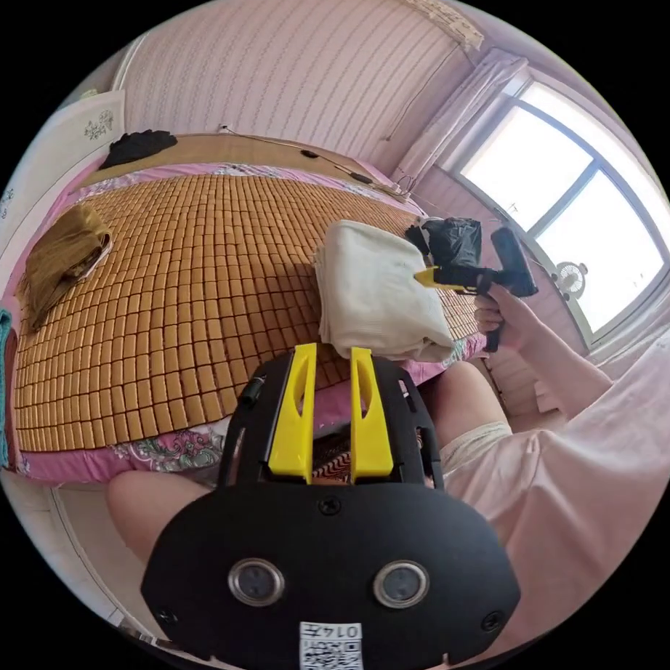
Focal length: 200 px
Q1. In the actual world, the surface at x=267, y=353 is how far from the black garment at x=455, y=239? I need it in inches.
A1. 30 inches

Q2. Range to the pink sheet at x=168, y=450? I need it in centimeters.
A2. 18 centimeters

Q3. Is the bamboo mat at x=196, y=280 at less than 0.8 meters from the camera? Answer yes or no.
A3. Yes

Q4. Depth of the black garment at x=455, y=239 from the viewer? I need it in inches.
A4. 25 inches

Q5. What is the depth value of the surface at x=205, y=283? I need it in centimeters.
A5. 31 centimeters

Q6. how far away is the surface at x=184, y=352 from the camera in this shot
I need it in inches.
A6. 10 inches

